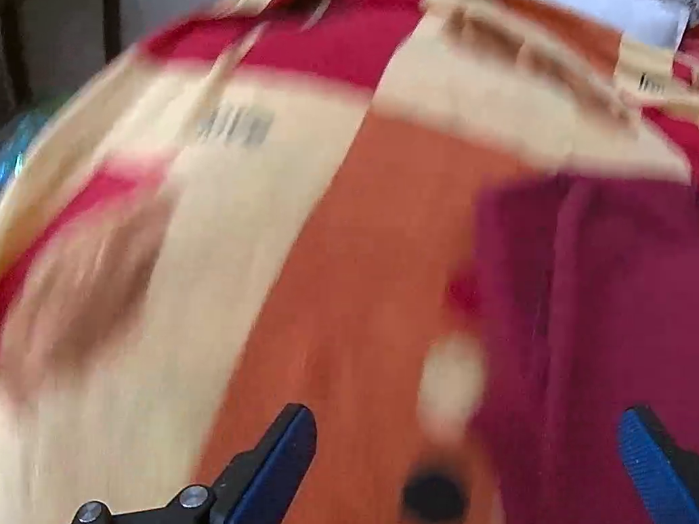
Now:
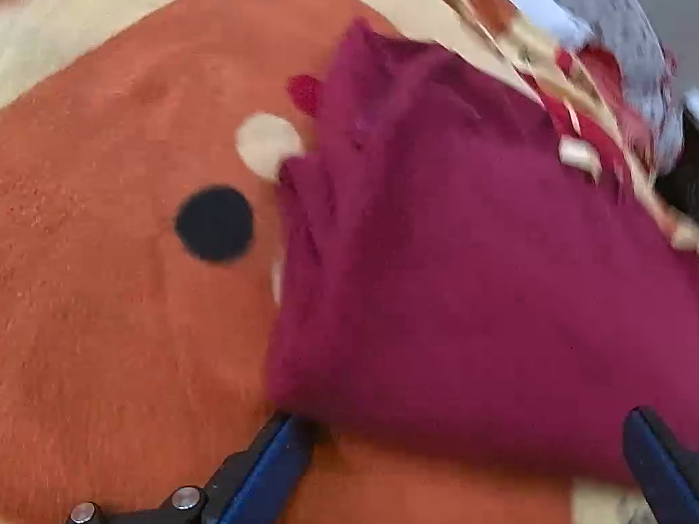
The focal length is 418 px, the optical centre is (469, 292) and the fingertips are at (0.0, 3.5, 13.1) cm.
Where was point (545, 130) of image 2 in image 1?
[698, 209]
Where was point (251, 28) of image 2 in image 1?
[381, 241]
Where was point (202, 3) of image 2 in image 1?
[317, 235]
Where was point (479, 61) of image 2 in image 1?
[615, 157]
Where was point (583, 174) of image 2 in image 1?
out of view
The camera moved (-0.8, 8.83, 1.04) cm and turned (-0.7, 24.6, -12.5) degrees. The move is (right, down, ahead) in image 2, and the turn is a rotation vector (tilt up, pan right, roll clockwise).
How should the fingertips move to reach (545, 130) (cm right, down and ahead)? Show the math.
Match in image 1: (698, 209)
Lens distortion: too large to triangulate
Depth ≈ 31.5 cm
Right of the camera ≈ 6.2 cm
Down from the camera ≈ -13.1 cm
Offset = (right, down, depth) − fingertips = (6.2, -13.1, 31.5) − (0.0, 3.5, 13.1) = (6.2, -16.6, 18.4) cm
Between the fingers? no
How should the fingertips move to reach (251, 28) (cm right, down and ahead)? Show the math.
Match in image 1: (381, 241)
Lens distortion: too large to triangulate
Depth ≈ 15.8 cm
Right of the camera ≈ -11.0 cm
Down from the camera ≈ -13.3 cm
Offset = (right, down, depth) − fingertips = (-11.0, -13.3, 15.8) − (0.0, 3.5, 13.1) = (-11.0, -16.8, 2.7) cm
Between the fingers? no
